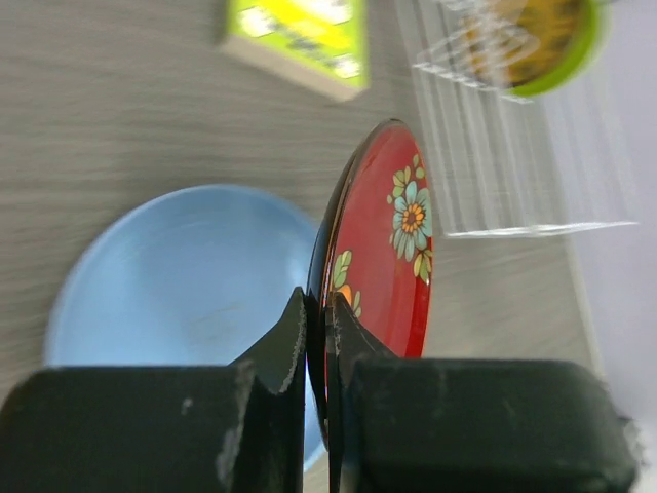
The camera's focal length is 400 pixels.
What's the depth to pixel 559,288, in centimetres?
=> 62.0 cm.
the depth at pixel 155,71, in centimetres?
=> 27.9 cm.
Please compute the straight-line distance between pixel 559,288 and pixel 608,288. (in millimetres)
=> 174 mm.
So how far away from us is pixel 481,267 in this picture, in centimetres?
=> 49.1 cm.
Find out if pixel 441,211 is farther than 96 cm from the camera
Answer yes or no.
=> No.
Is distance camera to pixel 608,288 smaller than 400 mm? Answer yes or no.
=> No.
